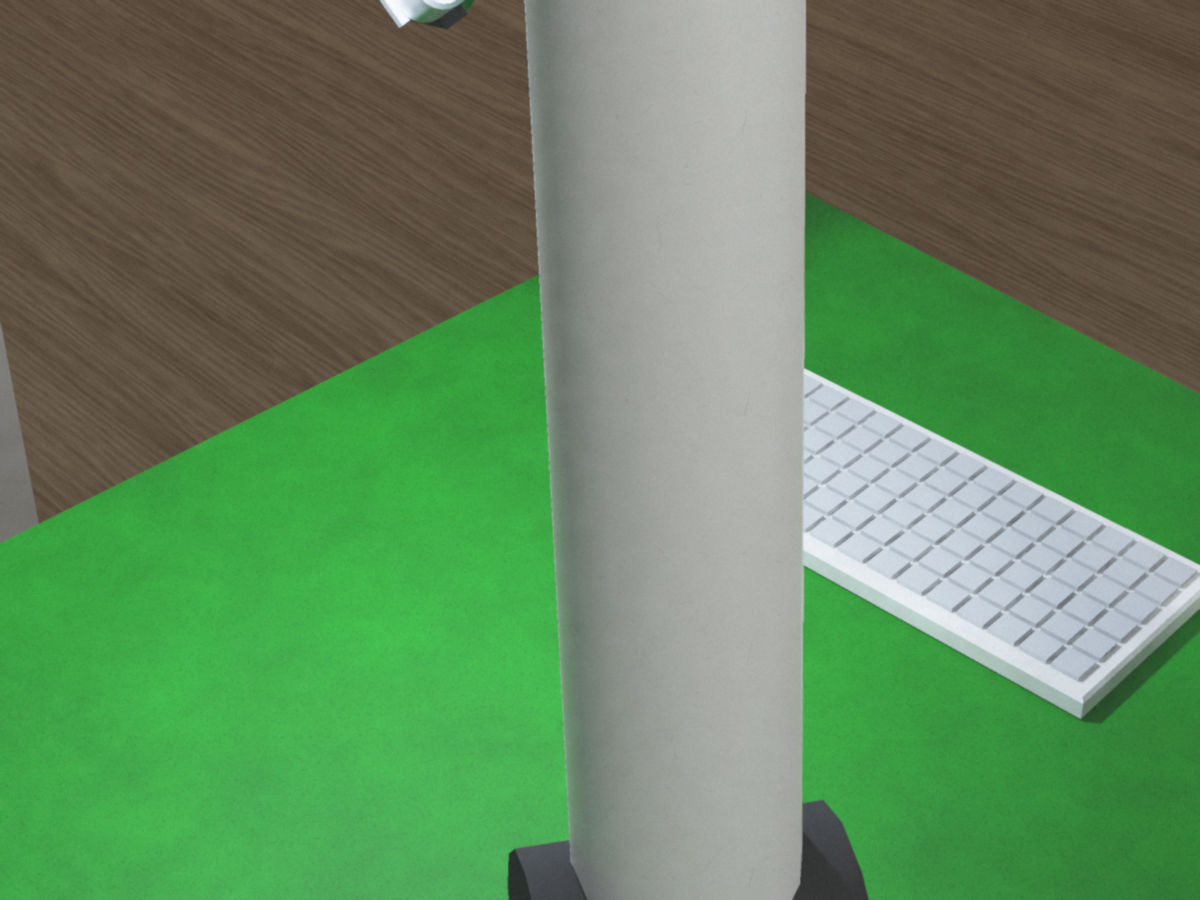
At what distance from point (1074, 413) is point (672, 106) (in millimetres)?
776

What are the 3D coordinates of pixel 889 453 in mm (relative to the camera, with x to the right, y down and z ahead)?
(160, 2, 1277)

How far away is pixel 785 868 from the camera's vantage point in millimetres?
741

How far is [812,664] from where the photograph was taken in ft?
3.82

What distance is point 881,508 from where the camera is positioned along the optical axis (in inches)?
48.77

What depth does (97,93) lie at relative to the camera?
11.817 ft

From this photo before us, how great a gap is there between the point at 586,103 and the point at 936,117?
3.00m

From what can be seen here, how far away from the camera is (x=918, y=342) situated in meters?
1.39

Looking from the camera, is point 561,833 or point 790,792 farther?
point 561,833

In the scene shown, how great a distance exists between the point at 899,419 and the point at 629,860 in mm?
622

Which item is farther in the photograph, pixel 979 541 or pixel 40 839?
pixel 979 541

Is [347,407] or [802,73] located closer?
[802,73]

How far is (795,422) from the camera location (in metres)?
0.67

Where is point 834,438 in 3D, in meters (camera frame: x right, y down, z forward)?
(0.131, -0.006, 1.292)

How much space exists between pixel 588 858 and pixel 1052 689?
1.497ft

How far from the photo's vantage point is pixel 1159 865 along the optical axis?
41.60 inches

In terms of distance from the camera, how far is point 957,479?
125.8cm
